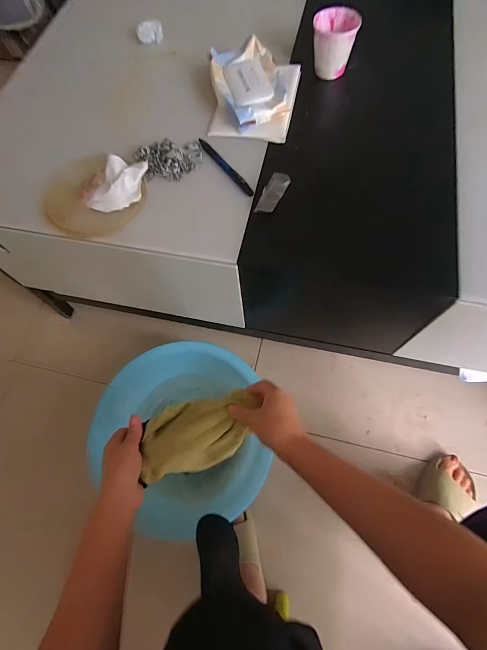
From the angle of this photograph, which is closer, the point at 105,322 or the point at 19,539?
the point at 105,322

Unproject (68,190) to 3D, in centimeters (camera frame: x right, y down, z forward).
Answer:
(-24.0, -18.4, 46.2)

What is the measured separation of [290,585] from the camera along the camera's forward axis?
2.276ft

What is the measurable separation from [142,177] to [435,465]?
77.7cm

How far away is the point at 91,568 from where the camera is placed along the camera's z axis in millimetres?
324

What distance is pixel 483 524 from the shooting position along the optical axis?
0.617m

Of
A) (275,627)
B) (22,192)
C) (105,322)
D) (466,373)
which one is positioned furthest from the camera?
(105,322)

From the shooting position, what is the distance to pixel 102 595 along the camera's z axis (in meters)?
0.317

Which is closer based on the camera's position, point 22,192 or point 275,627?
point 275,627

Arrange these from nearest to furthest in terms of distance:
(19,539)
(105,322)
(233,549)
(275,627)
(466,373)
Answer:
(275,627) → (233,549) → (466,373) → (105,322) → (19,539)

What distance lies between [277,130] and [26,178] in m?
0.431

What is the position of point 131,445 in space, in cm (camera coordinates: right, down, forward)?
(-14.6, 15.7, 43.9)

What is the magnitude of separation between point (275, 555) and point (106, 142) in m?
0.883

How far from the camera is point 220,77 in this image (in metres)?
0.539

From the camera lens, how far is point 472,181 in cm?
77.5

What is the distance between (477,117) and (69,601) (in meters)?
1.102

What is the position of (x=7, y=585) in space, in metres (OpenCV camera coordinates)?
(-0.739, 0.816, 1.058)

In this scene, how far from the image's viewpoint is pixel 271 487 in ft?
2.506

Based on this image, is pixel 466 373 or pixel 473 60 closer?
pixel 466 373

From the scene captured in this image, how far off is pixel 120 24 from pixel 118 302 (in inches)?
19.90

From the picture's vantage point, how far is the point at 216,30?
0.622 m

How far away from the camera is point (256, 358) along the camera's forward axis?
2.711 feet

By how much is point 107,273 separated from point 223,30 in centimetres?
49.7
